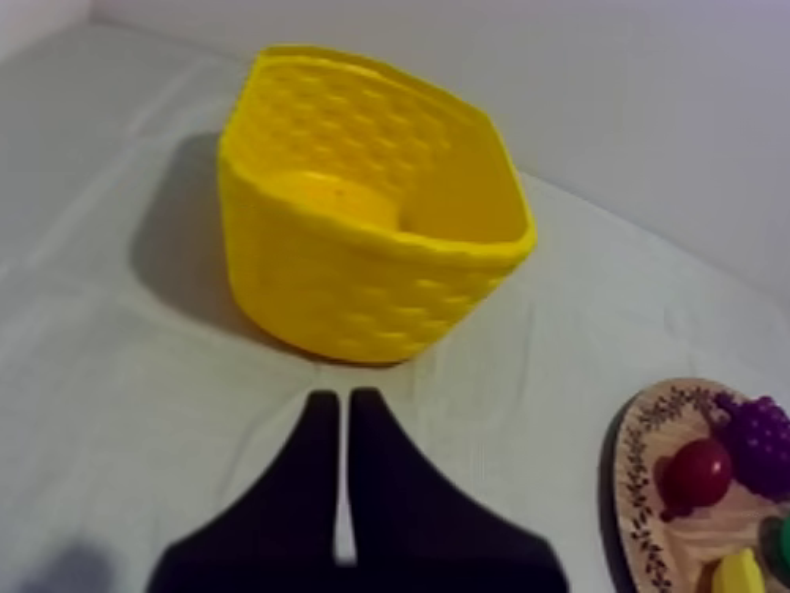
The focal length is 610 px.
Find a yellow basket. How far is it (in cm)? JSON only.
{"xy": [382, 204], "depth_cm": 52.7}
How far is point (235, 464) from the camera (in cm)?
31.9
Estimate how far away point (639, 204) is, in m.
0.68
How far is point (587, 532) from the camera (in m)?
0.34
